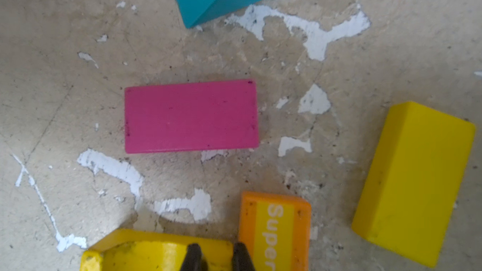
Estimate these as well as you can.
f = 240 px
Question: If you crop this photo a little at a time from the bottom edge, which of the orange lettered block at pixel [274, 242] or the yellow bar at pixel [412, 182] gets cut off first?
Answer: the orange lettered block

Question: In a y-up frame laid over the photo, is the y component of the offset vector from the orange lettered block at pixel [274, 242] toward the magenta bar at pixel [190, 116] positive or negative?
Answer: positive

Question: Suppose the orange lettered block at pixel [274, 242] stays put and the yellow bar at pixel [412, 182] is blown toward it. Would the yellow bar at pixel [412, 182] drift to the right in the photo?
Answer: no

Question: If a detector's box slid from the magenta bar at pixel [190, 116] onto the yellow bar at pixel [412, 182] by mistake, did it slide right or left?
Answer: right

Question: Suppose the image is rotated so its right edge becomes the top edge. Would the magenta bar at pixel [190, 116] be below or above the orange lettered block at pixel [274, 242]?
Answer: below

